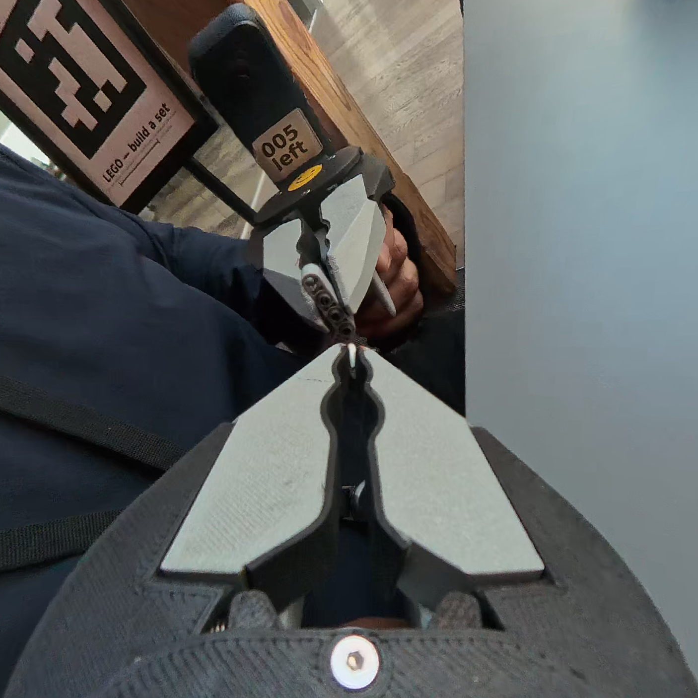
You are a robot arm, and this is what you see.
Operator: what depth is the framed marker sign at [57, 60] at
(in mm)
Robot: 573 mm
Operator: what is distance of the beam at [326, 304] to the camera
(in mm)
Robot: 152 mm
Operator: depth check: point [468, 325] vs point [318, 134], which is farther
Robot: point [318, 134]
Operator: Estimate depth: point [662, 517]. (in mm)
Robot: 110 mm
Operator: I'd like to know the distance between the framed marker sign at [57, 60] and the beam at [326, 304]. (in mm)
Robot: 668 mm
